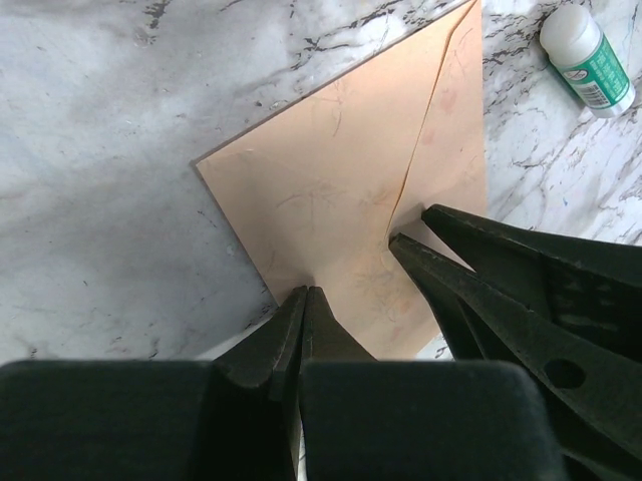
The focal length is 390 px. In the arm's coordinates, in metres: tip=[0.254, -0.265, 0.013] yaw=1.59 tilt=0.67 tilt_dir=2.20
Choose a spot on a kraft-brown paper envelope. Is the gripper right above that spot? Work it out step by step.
Kraft-brown paper envelope: at (313, 189)
Going straight down, the gripper lands at: (301, 289)
Error right in the picture ≈ 0.005 m
Error up in the picture ≈ 0.040 m
Picture right, in the arm's axes = (cos(yaw), sin(yaw)) = (cos(1.59), sin(1.59)) = (-0.019, 1.000)
Picture up, in the arm's axes = (-sin(yaw), cos(yaw)) = (-1.000, -0.019)
Move = error right · picture right + error up · picture up = 0.005 · (-0.019, 1.000) + 0.040 · (-1.000, -0.019) = (-0.040, 0.004) m
Target = tip + move = (0.254, -0.265) + (-0.040, 0.004) = (0.214, -0.261) m
Distance to move = √((-0.040)² + 0.004²) = 0.040 m
Lined up (within 0.02 m)? 0.040 ≥ 0.02, so no
